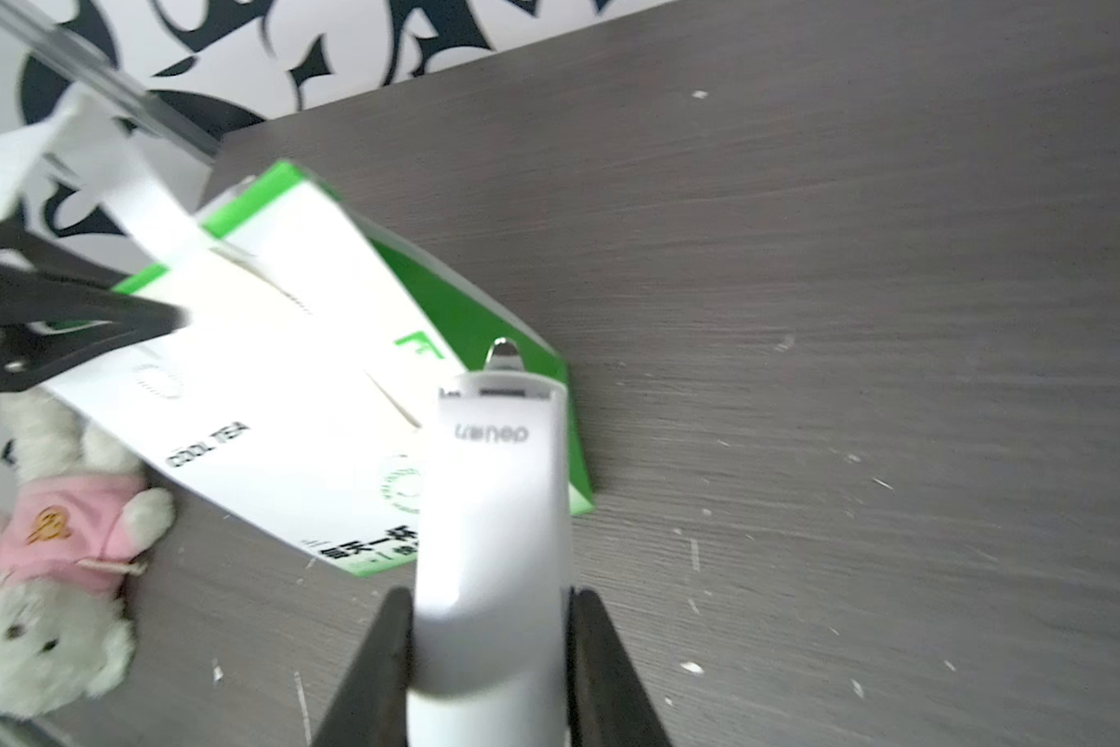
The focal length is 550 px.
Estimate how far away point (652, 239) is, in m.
0.42
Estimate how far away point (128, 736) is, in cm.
51.7
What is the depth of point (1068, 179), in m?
0.30
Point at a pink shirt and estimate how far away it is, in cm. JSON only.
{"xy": [66, 526], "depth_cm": 54.8}
